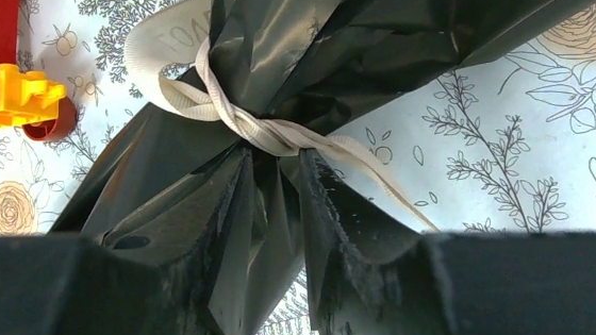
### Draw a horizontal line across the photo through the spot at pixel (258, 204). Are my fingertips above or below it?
Above

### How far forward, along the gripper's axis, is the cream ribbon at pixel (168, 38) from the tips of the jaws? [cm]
Approximately 4 cm

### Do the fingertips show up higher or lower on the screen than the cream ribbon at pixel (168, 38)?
Lower

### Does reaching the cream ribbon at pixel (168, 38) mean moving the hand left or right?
Left

